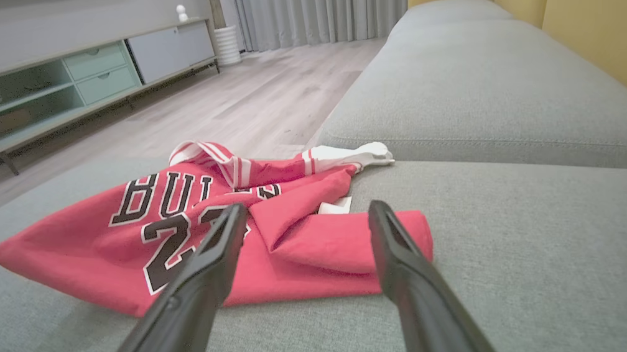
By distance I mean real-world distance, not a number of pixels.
distance from the spot at pixel 538,294 to the spot at pixel 226,342 is roughly 19.8 centimeters
Subtracting the depth of the spot at pixel 461,35 from that of the spot at pixel 280,1 gives 243.2 centimeters.
Relative to the camera, the spot at pixel 310,78 sits at a depth of 225.3 centimeters.
The depth of the spot at pixel 479,173 is 32.9 centimeters.
